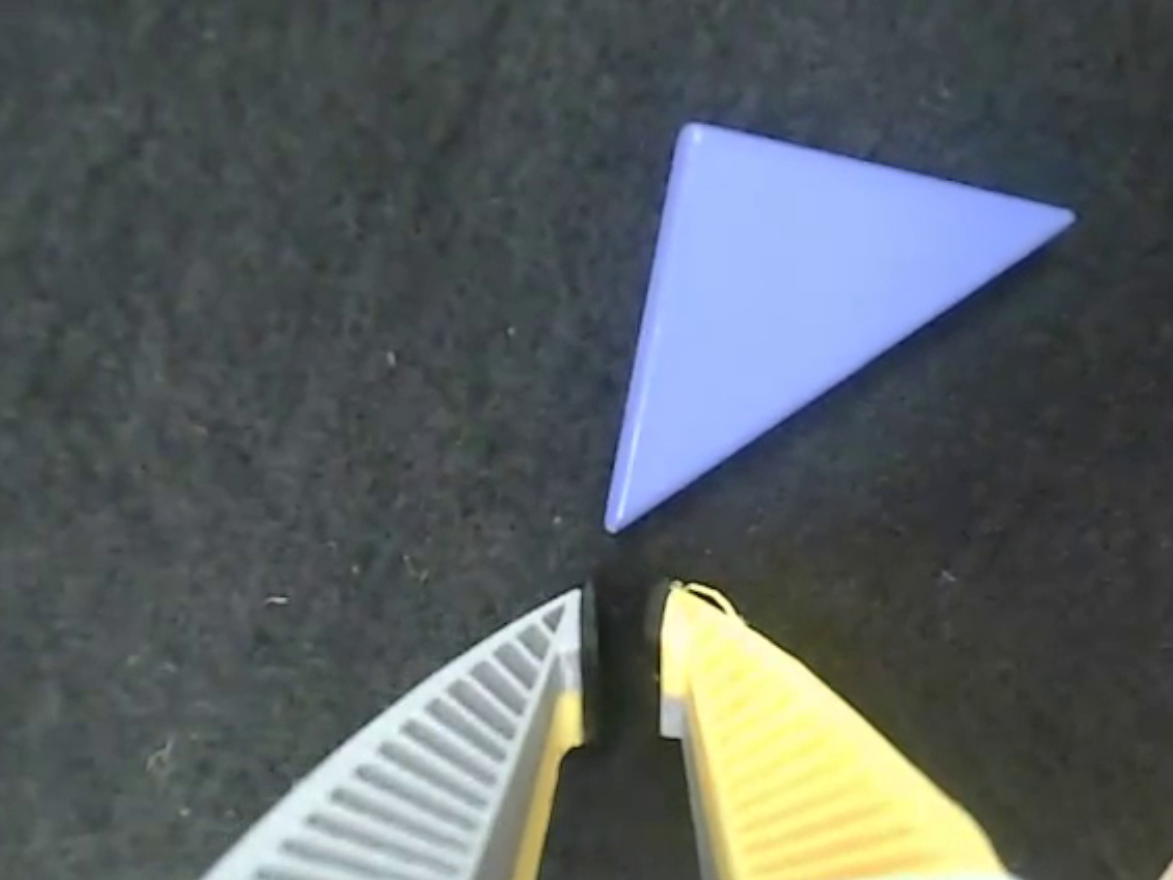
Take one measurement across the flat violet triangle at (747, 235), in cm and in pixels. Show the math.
Physical size ~ 3.5 cm
Endpoints: (679, 134), (844, 378)
Apparent size = sqrt((844 - 679)**2 + (378 - 134)**2) = 295 px
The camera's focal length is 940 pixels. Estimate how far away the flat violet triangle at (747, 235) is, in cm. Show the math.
Distance = focal length * physical size / apparent size = 940 * 3.5 / 295 = 11.2 cm
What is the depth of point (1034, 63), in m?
0.116
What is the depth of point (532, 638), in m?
0.114
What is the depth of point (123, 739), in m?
0.123
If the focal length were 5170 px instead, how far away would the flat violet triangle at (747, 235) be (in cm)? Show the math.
Distance = focal length * physical size / apparent size = 5170 * 3.5 / 295 = 61.3 cm
